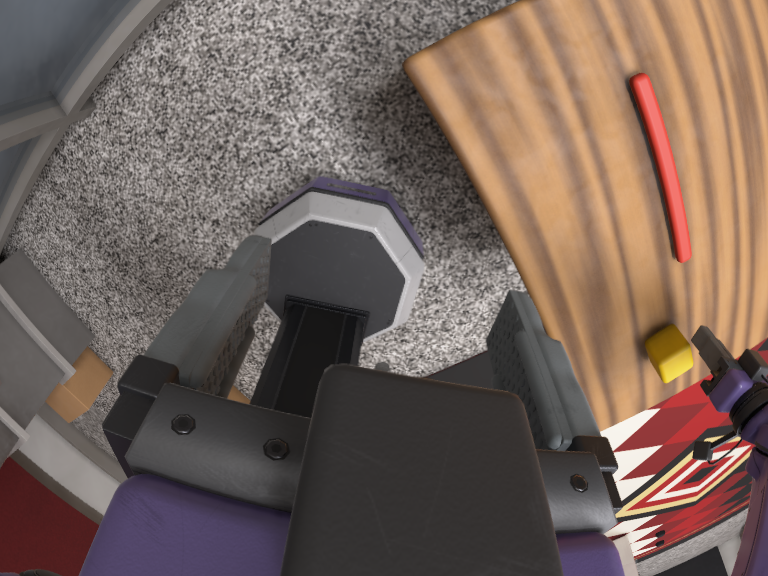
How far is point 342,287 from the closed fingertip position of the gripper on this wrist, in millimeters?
944

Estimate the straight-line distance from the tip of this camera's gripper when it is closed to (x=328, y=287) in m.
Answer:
0.951

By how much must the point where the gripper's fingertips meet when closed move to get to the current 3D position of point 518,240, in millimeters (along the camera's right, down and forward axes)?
(156, -57, 285)

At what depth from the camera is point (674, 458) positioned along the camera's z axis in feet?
6.555

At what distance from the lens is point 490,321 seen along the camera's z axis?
4.746 ft

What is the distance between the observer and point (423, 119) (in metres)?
1.072

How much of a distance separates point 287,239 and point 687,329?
0.924 m

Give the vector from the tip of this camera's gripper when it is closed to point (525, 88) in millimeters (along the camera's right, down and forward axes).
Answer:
(143, -204, 192)

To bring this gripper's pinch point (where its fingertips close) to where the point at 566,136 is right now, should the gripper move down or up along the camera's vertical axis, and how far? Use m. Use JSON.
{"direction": "up", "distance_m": 0.164}

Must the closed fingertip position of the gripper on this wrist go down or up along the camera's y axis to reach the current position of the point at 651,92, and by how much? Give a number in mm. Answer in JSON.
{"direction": "up", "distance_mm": 210}

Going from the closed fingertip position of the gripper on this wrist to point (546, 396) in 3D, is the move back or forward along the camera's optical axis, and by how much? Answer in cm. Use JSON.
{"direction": "back", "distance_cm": 5.2}

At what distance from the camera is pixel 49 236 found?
4.309 feet

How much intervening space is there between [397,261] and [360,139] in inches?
15.26

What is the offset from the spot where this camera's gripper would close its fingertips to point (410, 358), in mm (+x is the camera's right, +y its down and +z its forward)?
(105, 278, 1401)

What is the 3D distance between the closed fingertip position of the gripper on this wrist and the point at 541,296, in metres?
0.382

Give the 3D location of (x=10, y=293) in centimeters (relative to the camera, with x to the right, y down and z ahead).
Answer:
(-169.1, 2.5, 123.3)

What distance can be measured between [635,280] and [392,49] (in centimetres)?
88.2

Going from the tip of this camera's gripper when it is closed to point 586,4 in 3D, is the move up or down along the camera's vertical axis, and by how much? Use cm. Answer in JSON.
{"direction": "up", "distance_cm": 28.9}

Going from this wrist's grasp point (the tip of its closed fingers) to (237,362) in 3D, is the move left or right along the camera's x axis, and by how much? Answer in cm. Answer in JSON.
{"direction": "left", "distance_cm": 4.8}

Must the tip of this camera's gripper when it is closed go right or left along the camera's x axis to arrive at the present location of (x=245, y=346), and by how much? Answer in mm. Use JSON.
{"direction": "left", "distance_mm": 48}
